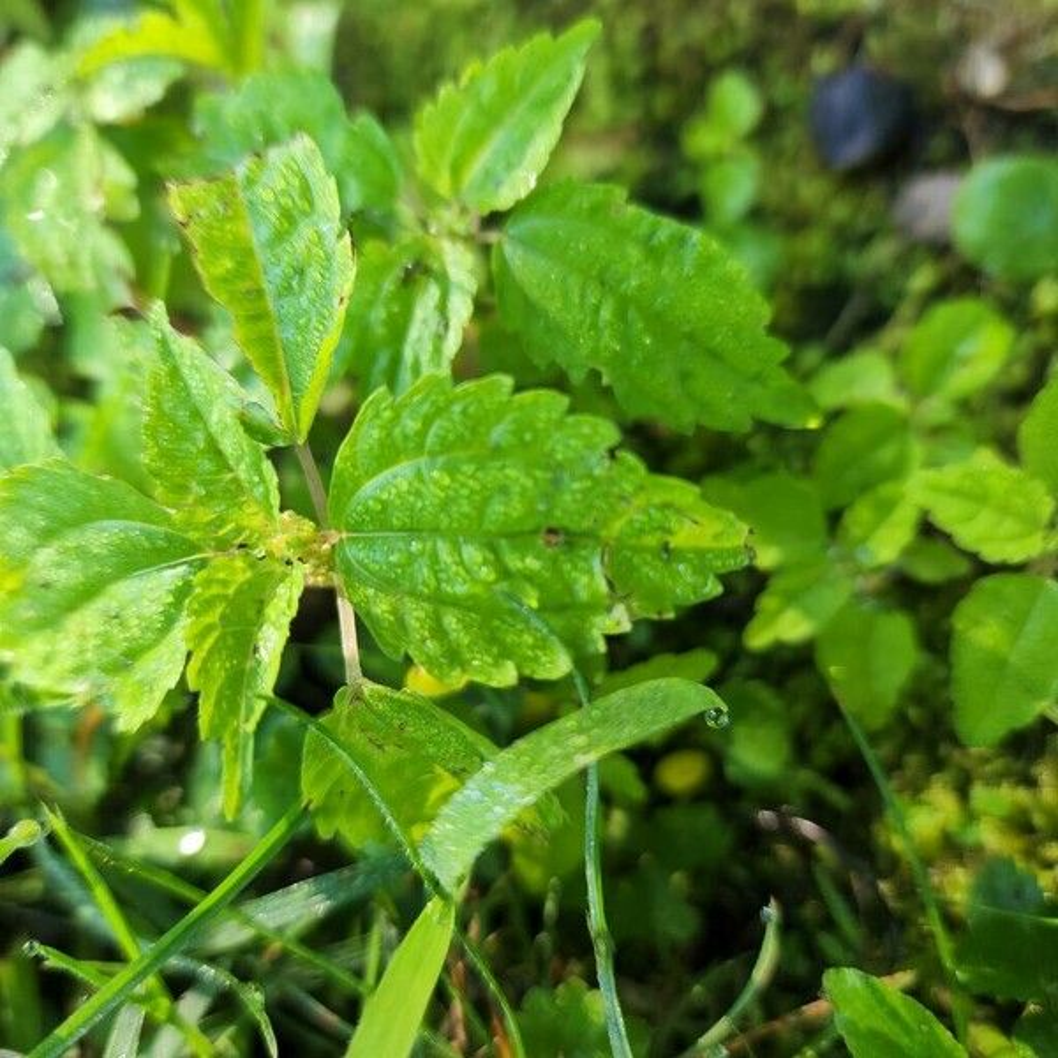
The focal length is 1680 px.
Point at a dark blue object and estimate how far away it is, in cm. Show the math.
Location: (859, 117)
Opposite edges: (815, 140), (910, 90)
Apparent size = √((910 − 815)² + (140 − 90)²) = 107 px
Actual size ≈ 1.4 cm
Depth = focal length × actual size ÷ apparent size = 1680 × 1.4 ÷ 107 = 22.0 cm
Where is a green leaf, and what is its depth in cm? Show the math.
Location: (510, 531)
Opposite edges: (330, 499), (743, 563)
Apparent size = √((743 − 330)² + (563 − 499)²) = 418 px
Actual size ≈ 3.8 cm
Depth = focal length × actual size ÷ apparent size = 1680 × 3.8 ÷ 418 = 15.3 cm
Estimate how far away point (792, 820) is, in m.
0.18
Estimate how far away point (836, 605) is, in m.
0.18
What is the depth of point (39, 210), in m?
0.20
